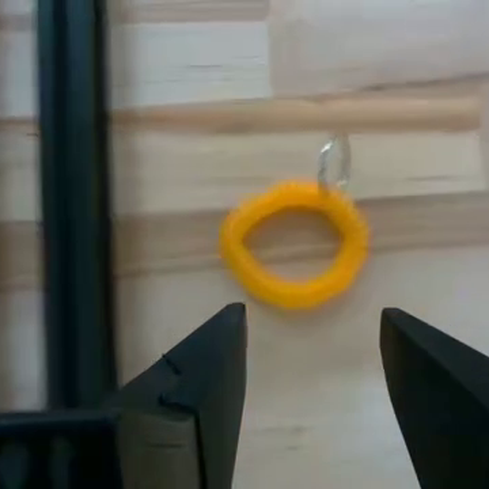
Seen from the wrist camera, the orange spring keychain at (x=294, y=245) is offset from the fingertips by 0.4 centimeters to the left.
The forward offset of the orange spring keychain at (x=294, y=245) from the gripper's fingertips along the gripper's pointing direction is 7.7 centimeters.
